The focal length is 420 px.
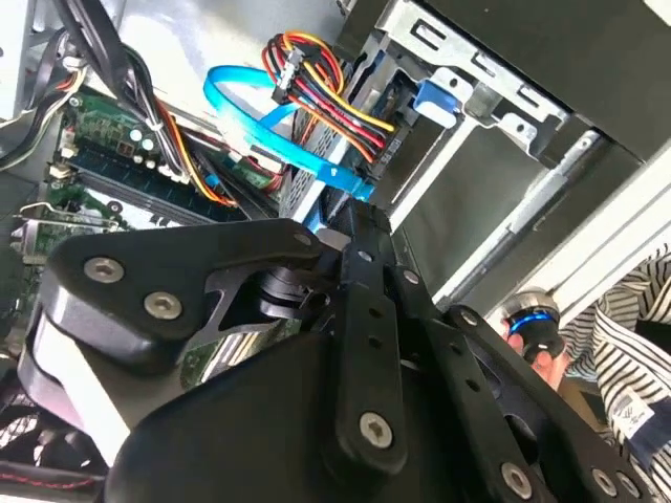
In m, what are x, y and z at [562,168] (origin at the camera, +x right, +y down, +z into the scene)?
(0.094, -0.033, 0.169)

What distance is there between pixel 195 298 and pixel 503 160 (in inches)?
7.50

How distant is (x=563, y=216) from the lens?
175mm

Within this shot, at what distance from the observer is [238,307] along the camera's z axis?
10.5 centimetres

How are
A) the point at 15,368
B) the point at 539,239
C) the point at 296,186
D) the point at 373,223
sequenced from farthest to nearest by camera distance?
the point at 15,368, the point at 296,186, the point at 539,239, the point at 373,223

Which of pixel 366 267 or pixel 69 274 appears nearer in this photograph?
pixel 69 274

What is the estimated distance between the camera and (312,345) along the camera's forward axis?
0.08 metres

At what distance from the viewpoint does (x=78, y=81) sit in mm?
258

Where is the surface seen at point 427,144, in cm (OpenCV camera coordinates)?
(3.9, -4.4, 17.5)

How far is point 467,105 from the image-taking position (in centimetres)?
16.5

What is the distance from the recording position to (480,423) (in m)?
0.07

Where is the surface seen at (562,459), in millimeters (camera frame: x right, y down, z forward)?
(46, 43, 83)

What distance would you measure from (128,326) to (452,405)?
0.06 m

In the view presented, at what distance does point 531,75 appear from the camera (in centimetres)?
14.0

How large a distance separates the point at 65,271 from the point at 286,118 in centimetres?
25.9

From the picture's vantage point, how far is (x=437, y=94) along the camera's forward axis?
16.0 cm

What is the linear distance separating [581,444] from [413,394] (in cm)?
3.7

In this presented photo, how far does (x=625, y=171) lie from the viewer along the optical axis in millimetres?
165

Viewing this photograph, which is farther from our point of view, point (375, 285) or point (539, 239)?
point (539, 239)

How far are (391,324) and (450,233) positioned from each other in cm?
17.9

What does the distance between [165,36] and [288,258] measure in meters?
0.25

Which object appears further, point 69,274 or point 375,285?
point 375,285

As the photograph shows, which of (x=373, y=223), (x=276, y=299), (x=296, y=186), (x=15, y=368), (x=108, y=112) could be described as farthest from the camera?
(x=15, y=368)
